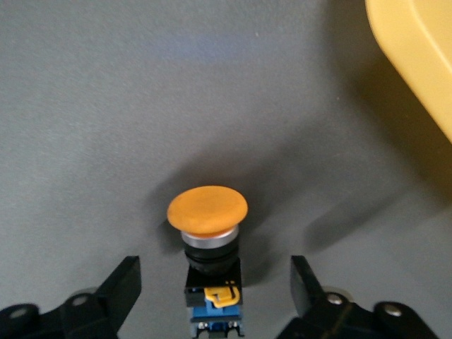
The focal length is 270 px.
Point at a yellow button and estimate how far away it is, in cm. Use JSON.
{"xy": [206, 211], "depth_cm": 12.6}
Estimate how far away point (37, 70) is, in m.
0.126
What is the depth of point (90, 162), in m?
0.143
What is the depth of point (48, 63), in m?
0.125
